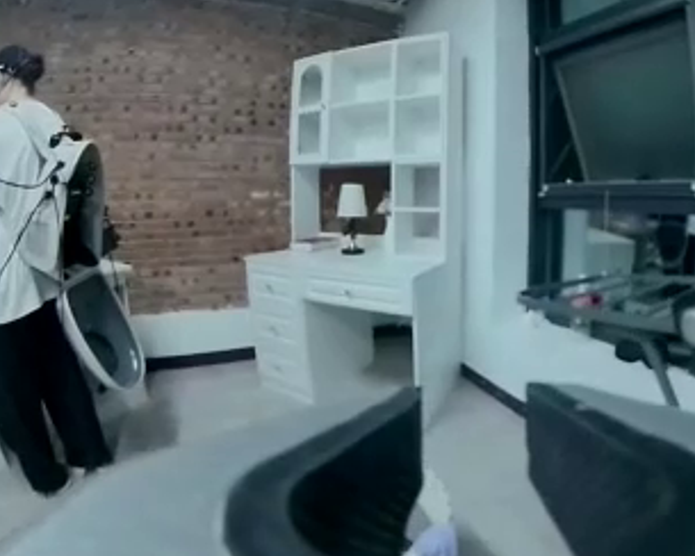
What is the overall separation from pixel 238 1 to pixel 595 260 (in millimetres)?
2662

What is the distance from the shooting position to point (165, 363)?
2.232 meters

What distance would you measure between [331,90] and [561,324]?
5.791 ft

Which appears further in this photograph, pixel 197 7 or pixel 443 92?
pixel 197 7

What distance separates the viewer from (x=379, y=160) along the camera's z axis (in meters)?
1.673

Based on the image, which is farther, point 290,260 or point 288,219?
point 288,219

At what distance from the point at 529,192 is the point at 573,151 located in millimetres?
365

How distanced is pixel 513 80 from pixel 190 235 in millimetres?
2050

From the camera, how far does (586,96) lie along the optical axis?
1244mm

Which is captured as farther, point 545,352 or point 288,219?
point 288,219

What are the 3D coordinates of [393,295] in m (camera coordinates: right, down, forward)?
(0.178, 0.070, 1.383)

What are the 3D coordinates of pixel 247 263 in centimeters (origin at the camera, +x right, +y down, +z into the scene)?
(-52.0, -6.9, 185.6)

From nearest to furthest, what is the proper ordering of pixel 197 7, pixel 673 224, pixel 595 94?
pixel 673 224 → pixel 595 94 → pixel 197 7

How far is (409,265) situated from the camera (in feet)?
5.055

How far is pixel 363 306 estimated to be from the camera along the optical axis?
1478mm

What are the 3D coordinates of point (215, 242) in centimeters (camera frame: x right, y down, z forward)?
(-82.7, -20.1, 220.9)

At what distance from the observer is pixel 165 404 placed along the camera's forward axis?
1848mm

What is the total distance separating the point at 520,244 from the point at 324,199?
128.7 centimetres

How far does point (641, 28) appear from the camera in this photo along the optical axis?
0.815m

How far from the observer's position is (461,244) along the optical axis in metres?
1.741

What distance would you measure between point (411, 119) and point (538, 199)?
79.3 cm

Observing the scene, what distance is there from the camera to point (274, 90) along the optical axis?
2.067m

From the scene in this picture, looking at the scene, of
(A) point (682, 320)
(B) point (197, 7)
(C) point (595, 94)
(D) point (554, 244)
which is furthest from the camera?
(B) point (197, 7)
